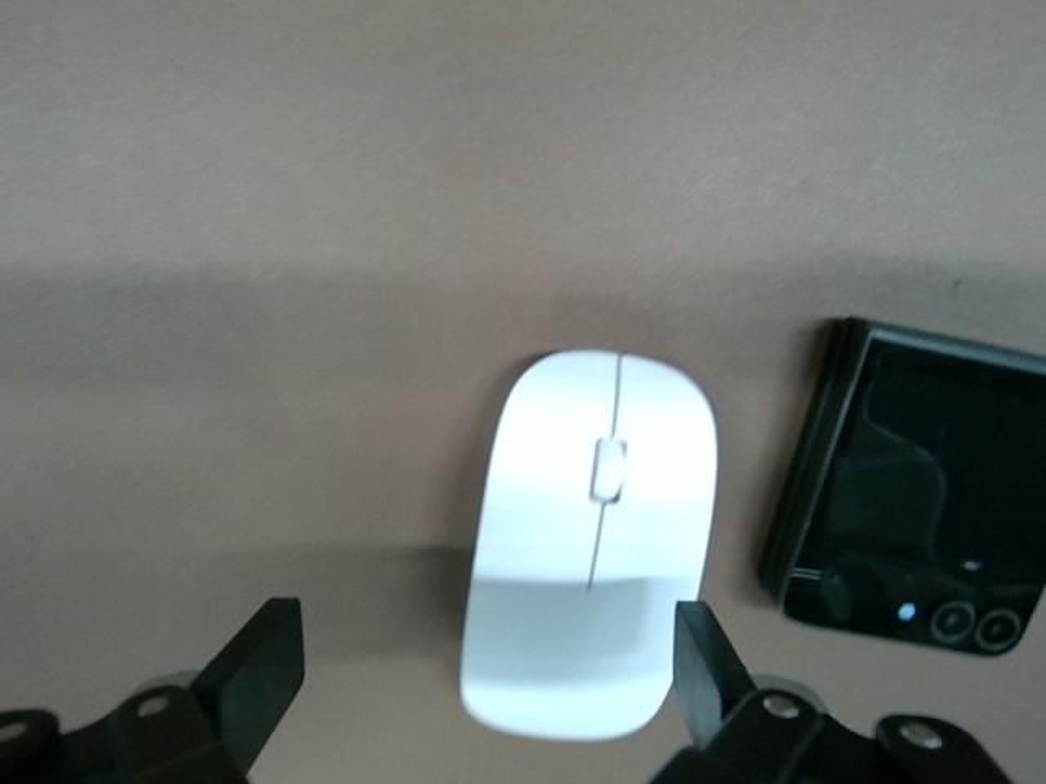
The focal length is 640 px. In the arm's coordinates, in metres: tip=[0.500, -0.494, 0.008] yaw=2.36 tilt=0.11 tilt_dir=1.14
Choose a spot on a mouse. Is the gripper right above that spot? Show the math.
Mouse: at (594, 539)
Spot straight below the gripper: (488, 638)
Gap right in the image: about 0.026 m
Gap up in the image: about 0.030 m
Image right, in the arm's axes = (cos(yaw), sin(yaw)) = (cos(2.36), sin(2.36)) = (-0.710, 0.704)
Image up, in the arm's axes = (-sin(yaw), cos(yaw)) = (-0.704, -0.710)
Move = gap right * image right + gap up * image up = 0.026 * (-0.710, 0.704) + 0.030 * (-0.704, -0.710) = (-0.040, -0.003) m
Target = tip + move = (0.500, -0.494) + (-0.040, -0.003) = (0.460, -0.497) m
Length of the move = sqrt((-0.040)^2 + (-0.003)^2) = 0.040 m
Lined up (within 0.02 m)? 0.040 >= 0.02, so no
